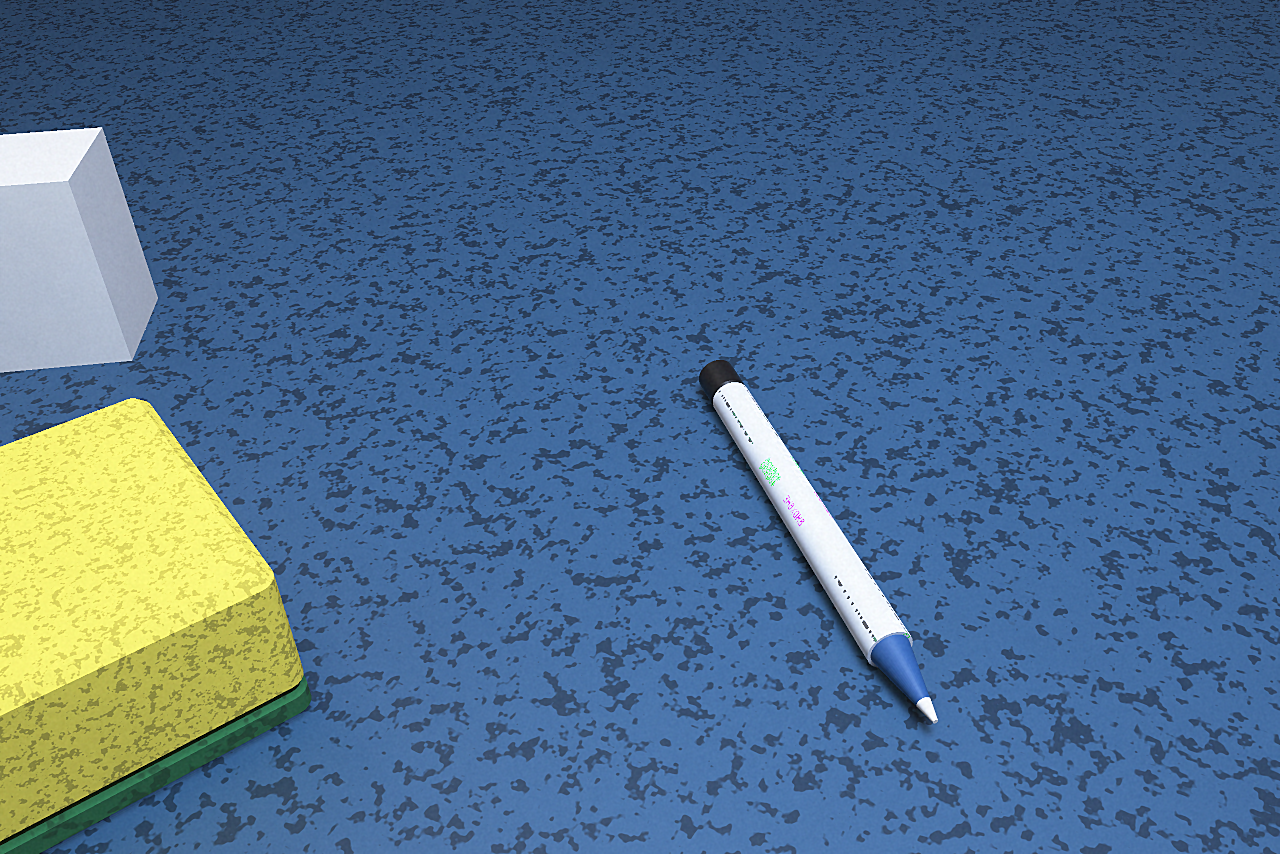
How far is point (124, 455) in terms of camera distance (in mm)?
219

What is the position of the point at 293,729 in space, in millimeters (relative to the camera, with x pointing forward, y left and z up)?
(209, 63, -55)

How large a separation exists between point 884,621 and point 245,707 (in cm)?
11.6

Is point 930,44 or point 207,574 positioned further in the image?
point 930,44

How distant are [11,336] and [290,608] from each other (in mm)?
130

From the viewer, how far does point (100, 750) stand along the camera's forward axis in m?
0.19

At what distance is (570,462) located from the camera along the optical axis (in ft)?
0.88

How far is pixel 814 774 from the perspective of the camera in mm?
198

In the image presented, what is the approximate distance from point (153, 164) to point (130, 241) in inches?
4.30

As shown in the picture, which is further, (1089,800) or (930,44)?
(930,44)

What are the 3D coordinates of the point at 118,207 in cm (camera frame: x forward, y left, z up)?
(30.9, 14.1, 5.9)

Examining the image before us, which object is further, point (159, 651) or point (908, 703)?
point (908, 703)

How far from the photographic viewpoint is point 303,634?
227mm

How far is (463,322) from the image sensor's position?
0.32 meters

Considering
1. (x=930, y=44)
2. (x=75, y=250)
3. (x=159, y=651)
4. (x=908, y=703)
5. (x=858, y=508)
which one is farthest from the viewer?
(x=930, y=44)

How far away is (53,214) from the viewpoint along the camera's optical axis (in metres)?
0.28

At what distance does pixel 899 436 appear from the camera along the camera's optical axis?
0.894 feet

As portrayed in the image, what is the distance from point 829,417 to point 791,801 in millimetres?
110

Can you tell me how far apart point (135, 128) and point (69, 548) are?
29.1cm

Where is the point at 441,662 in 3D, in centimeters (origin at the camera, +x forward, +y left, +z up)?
(22.0, 3.8, -4.5)

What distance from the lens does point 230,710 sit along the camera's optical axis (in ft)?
0.66

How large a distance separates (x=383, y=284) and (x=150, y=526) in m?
0.15

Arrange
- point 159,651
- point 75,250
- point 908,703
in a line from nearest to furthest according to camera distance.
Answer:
point 159,651
point 908,703
point 75,250
